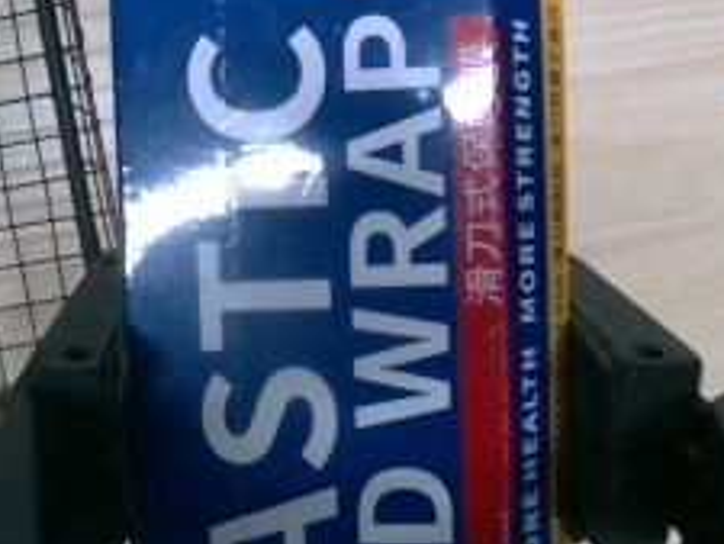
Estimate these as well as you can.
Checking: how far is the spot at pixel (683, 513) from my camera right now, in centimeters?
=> That's 7.7 cm.
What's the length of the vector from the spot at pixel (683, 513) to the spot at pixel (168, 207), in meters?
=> Around 0.062 m.
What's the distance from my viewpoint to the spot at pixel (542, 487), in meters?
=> Around 0.080 m.
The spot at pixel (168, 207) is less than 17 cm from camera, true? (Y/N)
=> Y.
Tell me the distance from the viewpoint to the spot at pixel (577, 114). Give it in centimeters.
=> 28.6 cm or so.
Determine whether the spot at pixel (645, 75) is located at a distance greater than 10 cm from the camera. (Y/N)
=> Y.
